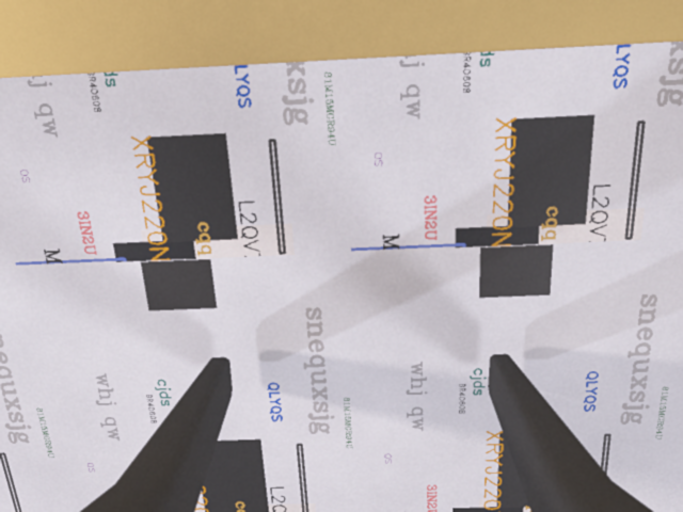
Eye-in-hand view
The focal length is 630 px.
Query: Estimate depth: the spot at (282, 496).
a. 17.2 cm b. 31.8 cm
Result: a.
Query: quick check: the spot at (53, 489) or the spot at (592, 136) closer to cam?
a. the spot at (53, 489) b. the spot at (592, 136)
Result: b.
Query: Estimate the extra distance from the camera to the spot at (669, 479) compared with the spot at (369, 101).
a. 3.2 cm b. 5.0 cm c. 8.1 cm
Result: a.
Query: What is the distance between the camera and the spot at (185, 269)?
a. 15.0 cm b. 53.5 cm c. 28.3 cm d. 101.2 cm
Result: a.
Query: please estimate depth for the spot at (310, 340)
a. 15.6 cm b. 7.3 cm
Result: a.
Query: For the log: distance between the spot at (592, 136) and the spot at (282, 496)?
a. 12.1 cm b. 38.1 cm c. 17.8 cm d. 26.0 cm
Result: a.
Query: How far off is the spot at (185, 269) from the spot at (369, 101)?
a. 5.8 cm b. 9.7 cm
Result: a.
